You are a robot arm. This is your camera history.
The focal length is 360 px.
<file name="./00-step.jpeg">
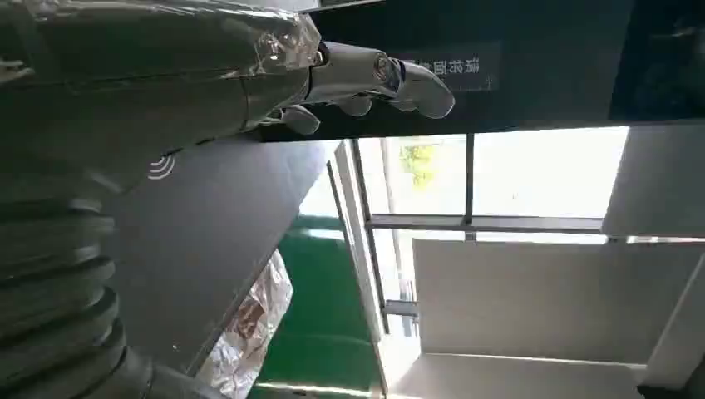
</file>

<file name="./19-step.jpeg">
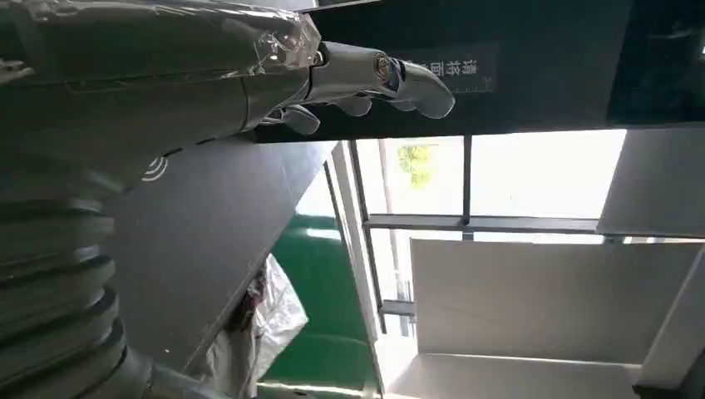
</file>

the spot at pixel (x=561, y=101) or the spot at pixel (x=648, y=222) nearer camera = The spot at pixel (x=561, y=101).
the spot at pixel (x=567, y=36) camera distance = 32 centimeters.
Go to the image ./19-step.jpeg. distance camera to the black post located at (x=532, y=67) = 34 centimeters.
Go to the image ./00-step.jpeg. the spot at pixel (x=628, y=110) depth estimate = 34 centimeters.
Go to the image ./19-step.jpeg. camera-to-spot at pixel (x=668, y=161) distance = 202 centimeters.
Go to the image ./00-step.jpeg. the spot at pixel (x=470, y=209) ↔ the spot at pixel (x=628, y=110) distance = 258 centimeters.
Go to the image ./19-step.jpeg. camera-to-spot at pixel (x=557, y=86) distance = 34 centimeters.
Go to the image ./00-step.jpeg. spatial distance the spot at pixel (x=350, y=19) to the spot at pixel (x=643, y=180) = 247 centimeters.
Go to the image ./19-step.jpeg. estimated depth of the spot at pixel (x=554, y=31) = 32 centimeters.
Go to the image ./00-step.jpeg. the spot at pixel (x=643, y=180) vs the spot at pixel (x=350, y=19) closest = The spot at pixel (x=350, y=19).
